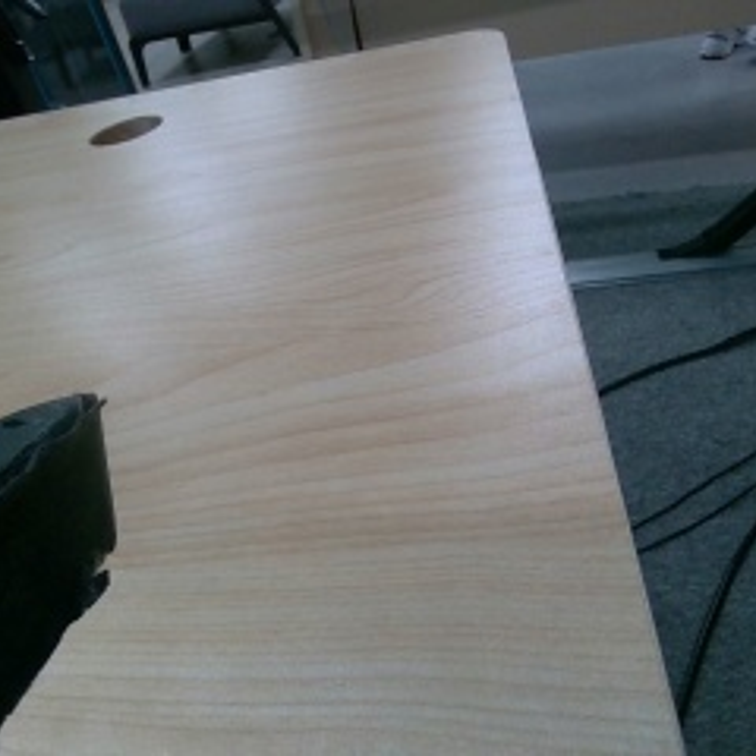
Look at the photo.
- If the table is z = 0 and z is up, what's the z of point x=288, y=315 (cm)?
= 0.0
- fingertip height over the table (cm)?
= 4.9
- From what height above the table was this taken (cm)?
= 12.6
